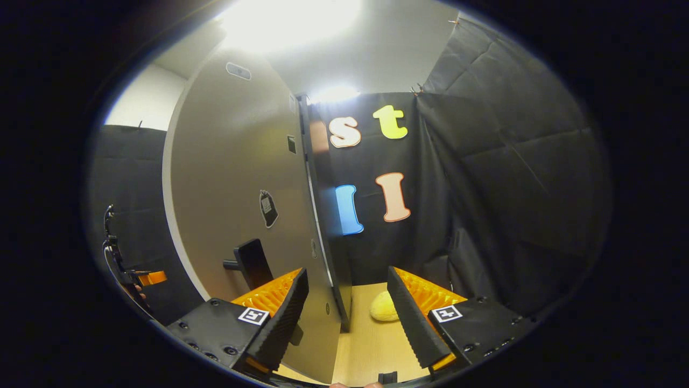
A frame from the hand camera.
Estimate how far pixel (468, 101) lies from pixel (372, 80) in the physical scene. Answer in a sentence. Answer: As the crow flies, pixel (372, 80) to pixel (468, 101) is 88.7 centimeters.
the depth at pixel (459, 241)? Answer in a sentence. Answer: Along the camera's viewing axis, pixel (459, 241) is 83.2 centimeters out.
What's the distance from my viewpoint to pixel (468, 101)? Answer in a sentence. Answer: Pixel (468, 101) lies at roughly 46.7 centimeters from the camera.
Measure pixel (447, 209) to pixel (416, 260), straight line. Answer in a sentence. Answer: A straight line from pixel (447, 209) to pixel (416, 260) would be 42.1 centimeters long.
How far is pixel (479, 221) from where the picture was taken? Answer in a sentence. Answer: Pixel (479, 221) appears at a camera distance of 63.1 centimeters.
